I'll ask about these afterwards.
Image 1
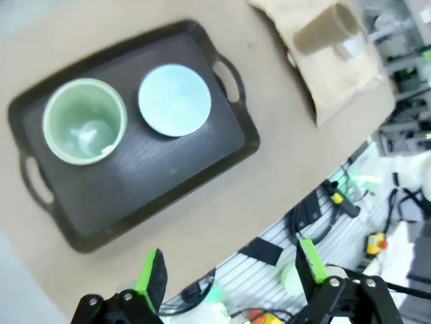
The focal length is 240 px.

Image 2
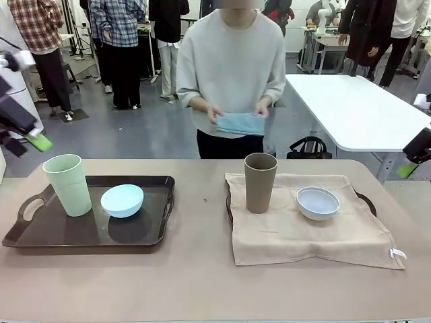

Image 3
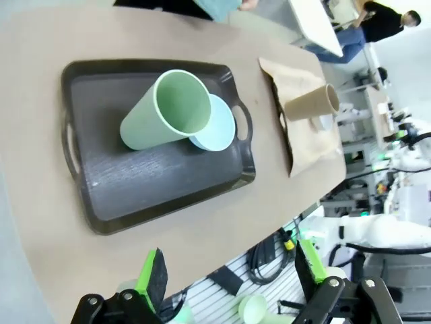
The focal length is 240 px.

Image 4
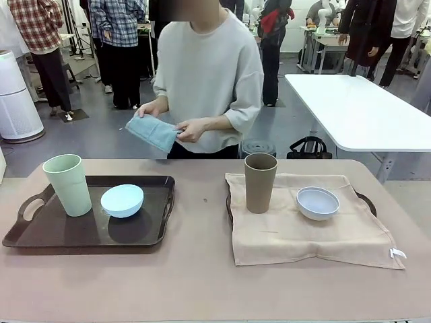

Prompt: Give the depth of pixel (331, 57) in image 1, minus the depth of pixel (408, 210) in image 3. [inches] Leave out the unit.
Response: -49.3

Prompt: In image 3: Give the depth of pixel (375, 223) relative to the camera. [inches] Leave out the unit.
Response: 31.2

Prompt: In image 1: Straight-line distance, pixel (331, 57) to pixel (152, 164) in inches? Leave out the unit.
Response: 21.5

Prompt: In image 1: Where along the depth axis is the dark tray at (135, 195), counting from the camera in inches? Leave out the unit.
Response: 15.4

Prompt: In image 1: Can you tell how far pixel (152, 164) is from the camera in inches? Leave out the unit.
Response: 15.8

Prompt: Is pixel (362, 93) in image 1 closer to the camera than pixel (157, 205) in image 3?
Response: No

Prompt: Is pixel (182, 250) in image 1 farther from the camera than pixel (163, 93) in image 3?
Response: Yes

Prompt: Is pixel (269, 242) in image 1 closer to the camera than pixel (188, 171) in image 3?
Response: No

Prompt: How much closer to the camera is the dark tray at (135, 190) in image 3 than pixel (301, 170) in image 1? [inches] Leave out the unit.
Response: 5.1

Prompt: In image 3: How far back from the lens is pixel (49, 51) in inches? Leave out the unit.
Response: 12.7

